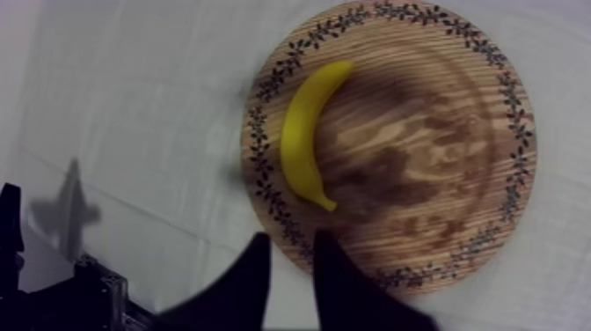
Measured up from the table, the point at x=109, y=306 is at 4 cm.
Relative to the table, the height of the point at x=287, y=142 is 3 cm.
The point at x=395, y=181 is 0 cm above the table.
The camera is 35 cm above the table.
